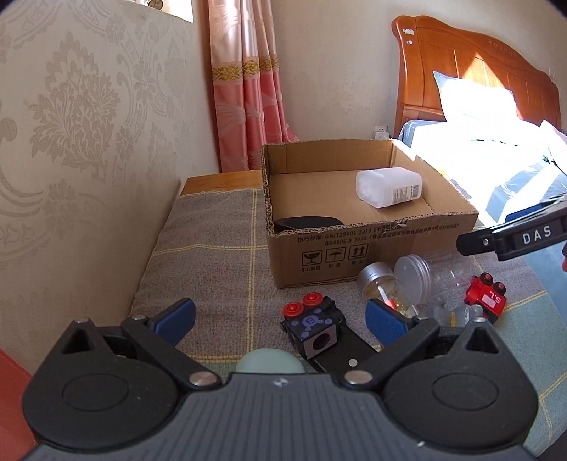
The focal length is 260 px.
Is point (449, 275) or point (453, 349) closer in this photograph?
point (453, 349)

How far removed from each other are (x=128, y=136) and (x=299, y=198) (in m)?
0.262

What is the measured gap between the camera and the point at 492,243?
13.7 centimetres

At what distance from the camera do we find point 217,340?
241 millimetres

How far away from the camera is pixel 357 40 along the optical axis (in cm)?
107.6

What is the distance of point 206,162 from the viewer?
2.400ft

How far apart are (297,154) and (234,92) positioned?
474mm

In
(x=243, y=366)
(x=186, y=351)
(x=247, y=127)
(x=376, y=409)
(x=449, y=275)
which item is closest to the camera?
(x=376, y=409)

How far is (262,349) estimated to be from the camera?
8.46 inches

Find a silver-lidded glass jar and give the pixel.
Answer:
(381,284)

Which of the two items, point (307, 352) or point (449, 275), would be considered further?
point (449, 275)

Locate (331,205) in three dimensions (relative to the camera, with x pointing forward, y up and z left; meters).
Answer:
(0.376, 0.048, -0.073)

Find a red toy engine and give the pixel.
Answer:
(486, 296)

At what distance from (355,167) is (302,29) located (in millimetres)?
1097

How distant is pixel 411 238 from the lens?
25.7 cm

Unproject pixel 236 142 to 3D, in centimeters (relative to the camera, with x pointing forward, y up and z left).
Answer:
(86.0, 33.5, 15.4)

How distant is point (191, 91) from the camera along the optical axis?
1.861ft

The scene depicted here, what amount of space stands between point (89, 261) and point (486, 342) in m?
0.290

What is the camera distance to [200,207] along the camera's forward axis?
0.410 m
